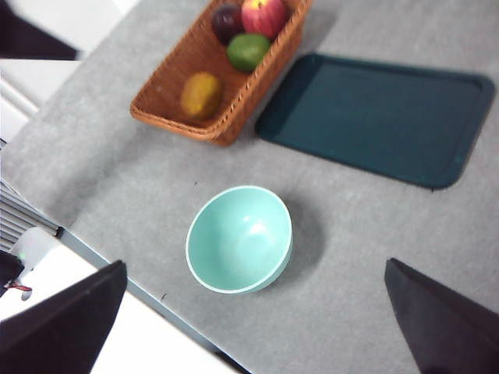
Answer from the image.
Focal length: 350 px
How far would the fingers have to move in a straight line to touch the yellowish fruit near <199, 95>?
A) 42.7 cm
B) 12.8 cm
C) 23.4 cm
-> A
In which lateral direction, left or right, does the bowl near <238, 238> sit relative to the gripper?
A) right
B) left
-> B
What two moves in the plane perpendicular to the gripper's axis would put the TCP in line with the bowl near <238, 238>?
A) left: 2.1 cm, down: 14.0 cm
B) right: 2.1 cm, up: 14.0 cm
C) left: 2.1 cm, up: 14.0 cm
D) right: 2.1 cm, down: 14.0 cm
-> A
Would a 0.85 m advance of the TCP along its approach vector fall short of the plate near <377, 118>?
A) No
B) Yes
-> A
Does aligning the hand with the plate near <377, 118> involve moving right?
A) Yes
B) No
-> A
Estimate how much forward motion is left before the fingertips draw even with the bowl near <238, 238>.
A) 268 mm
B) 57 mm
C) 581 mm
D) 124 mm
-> A
